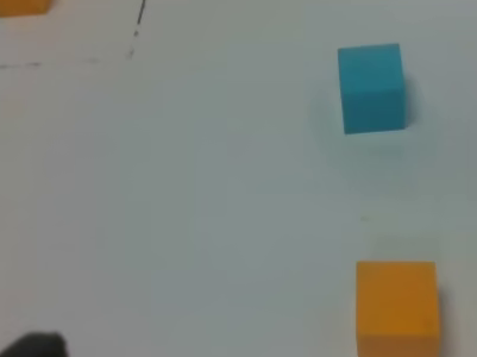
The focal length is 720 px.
1. narrower than 0.7 inches, the sky-blue cube seen at [371, 87]? (yes/no)
No
2. dist the sky-blue cube seen at [371, 87] to the orange cube seen at [397, 311]? Use inches. Roughly is fine. Say it as you would aloud.
Six inches
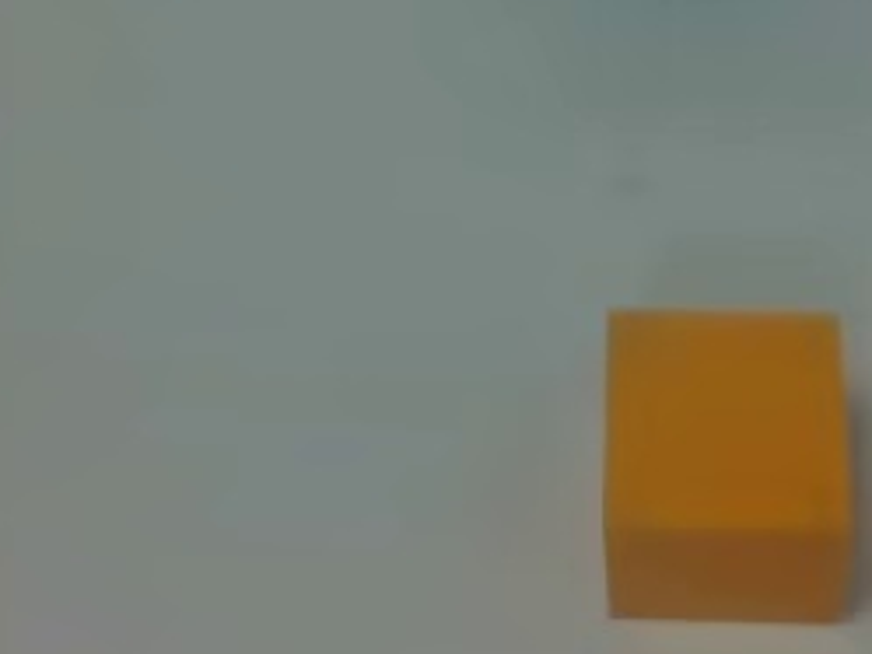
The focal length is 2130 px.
3. narrower than 2 inches, the orange cube? (yes/no)
Yes
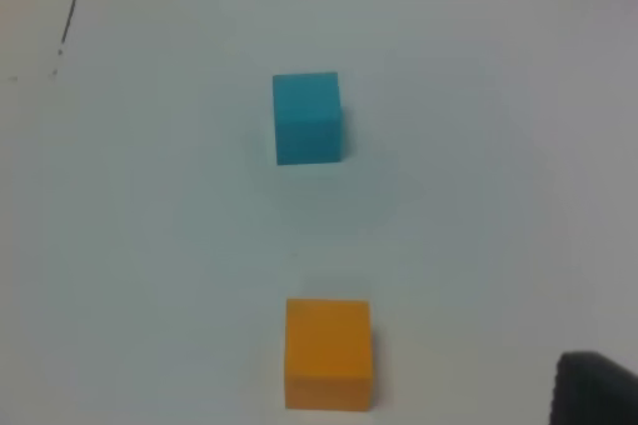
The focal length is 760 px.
4. narrower than 3 inches, the blue cube seen at [307, 116]? (yes/no)
Yes
